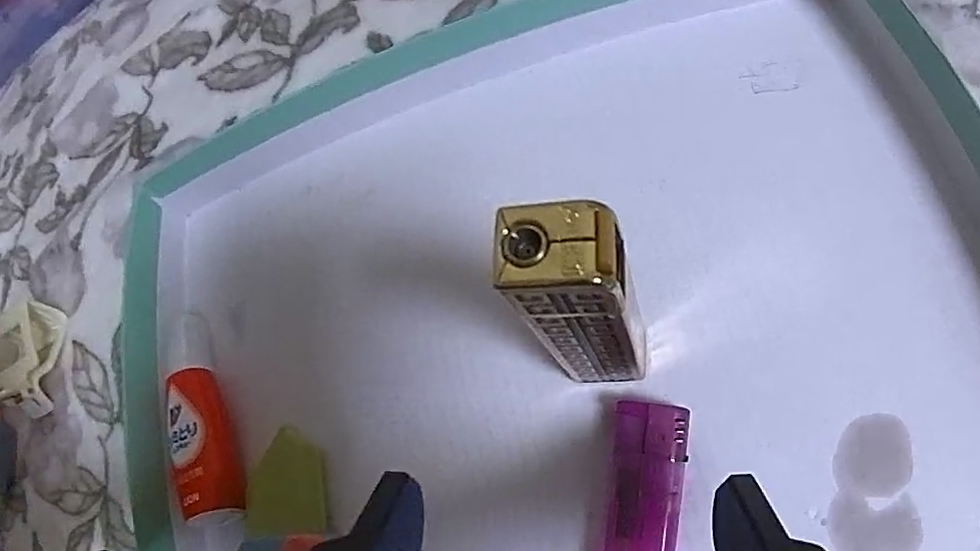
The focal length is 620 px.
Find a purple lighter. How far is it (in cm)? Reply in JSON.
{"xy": [648, 432], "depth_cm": 15.7}
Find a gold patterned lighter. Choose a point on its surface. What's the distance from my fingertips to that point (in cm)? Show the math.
Where the fingertips would meet: at (566, 492), depth ≈ 12.9 cm
Gold patterned lighter: at (559, 255), depth ≈ 10.0 cm
Ahead = object depth - fingertip depth = 10.0 - 12.9 = -2.9 cm
Right of the fingertips ≈ -0.2 cm
Down from the fingertips ≈ -4.7 cm
Total distance = √(ahead² + right² + down²) = √((-2.9)² + (-0.2)² + (-4.7)²) = 5.5 cm
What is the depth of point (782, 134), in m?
0.186
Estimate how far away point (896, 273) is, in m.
0.166
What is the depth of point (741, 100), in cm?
19.2
